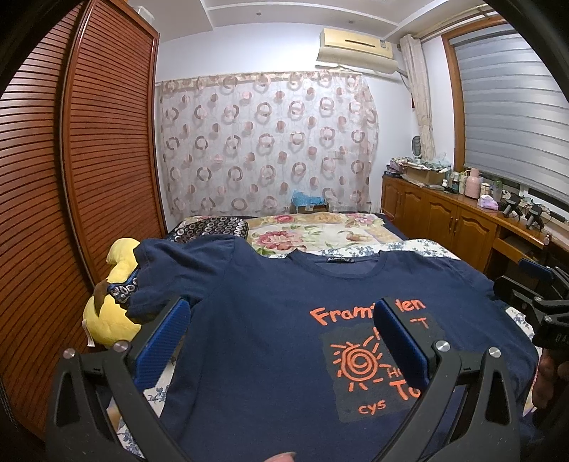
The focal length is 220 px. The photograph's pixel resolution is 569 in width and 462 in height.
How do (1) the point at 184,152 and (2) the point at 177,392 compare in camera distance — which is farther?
(1) the point at 184,152

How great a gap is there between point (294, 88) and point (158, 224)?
68.38 inches

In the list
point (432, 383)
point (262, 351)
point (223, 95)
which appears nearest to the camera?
point (432, 383)

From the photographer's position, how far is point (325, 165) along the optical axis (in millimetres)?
2110

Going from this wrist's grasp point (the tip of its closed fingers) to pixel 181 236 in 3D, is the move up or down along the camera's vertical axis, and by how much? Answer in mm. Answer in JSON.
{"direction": "up", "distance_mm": 36}

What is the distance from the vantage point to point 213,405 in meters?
0.171

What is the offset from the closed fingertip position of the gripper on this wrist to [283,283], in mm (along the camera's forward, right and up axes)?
(256, 2, -48)

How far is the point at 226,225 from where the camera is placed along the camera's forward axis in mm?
463

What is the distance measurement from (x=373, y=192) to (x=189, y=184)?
77.27 inches

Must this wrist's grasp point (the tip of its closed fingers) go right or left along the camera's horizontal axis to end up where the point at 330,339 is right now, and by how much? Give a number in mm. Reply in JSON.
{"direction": "right", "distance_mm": 65}

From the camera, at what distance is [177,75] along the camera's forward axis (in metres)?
1.584

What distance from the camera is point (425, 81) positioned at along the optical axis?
1.434 metres

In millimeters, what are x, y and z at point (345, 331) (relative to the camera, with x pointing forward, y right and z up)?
(279, 88, -133)

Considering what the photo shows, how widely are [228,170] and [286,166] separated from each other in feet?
1.862

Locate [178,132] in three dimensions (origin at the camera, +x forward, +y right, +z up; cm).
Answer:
(181.3, -102.6, 104.1)

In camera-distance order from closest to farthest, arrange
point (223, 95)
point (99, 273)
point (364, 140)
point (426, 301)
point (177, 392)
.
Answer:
1. point (177, 392)
2. point (426, 301)
3. point (99, 273)
4. point (223, 95)
5. point (364, 140)

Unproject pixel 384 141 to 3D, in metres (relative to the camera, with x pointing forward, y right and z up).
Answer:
(2.049, 1.122, 1.052)

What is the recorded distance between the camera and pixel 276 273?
41.7 centimetres

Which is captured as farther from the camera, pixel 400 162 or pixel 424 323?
pixel 400 162

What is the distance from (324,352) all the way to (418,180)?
1895 mm

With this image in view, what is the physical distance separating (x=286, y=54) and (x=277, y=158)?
114.6 cm

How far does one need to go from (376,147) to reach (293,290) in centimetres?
223.6

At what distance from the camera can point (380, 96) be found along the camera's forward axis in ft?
6.047

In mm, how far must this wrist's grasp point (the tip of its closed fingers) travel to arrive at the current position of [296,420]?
153

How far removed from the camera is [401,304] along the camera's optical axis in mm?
313

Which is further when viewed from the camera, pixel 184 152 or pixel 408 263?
pixel 184 152

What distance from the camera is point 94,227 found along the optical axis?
604 mm
